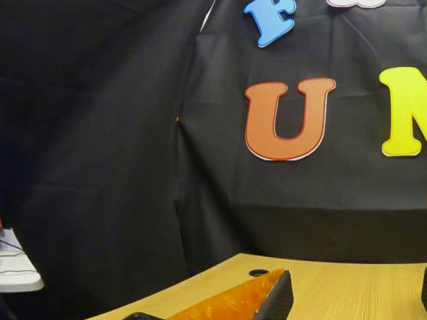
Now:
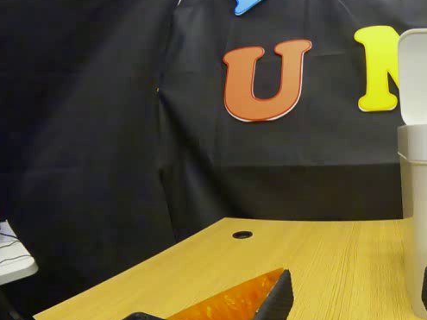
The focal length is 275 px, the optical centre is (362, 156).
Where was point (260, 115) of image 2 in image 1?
[281, 154]
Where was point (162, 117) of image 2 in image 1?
[180, 148]
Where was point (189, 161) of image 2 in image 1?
[206, 195]
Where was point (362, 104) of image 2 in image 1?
[386, 149]
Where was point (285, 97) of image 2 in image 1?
[307, 137]
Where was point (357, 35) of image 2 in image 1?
[382, 77]
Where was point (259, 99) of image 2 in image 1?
[280, 138]
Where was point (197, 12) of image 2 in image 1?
[219, 41]
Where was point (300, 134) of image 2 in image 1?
[322, 176]
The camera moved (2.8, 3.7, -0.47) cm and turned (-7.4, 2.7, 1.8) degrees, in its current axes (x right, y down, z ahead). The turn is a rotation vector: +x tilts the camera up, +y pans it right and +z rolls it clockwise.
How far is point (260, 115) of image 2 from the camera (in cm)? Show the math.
Same point in image 1: (281, 154)
Lens distortion: too large to triangulate
Estimated depth ≈ 74.0 cm
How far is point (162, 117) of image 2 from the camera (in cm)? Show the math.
Same point in image 1: (180, 148)
Lens distortion: too large to triangulate
Estimated depth ≈ 70.9 cm
